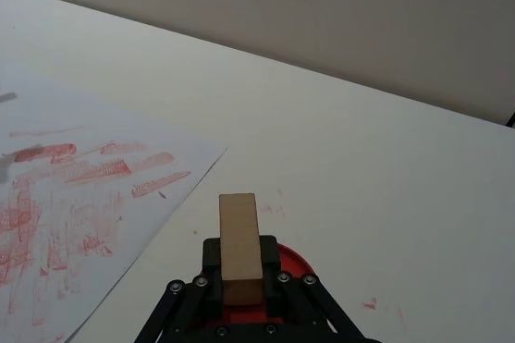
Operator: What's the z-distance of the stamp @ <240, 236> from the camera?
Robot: around 160 millimeters
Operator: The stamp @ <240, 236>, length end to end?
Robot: around 50 millimeters
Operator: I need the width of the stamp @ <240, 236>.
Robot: around 17 millimeters
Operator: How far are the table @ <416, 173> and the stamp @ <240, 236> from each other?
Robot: around 176 millimeters
